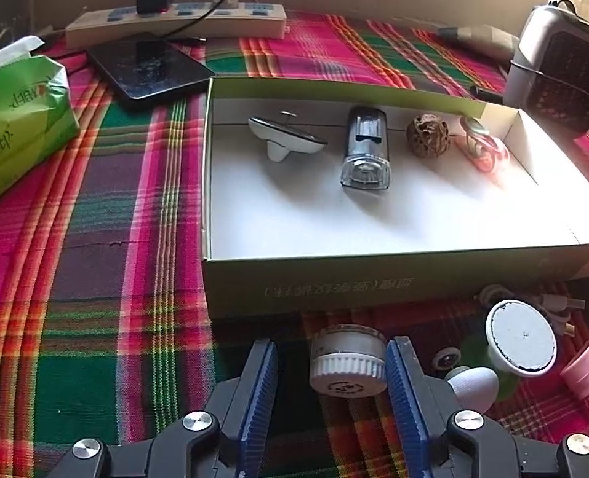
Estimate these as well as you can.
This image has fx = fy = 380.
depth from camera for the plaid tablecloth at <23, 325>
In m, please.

0.131

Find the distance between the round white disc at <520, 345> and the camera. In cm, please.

11.7

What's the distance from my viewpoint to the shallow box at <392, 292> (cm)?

15.0

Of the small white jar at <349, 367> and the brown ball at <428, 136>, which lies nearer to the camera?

small white jar

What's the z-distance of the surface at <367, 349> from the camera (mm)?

118

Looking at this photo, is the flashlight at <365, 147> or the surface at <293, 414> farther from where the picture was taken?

flashlight at <365, 147>

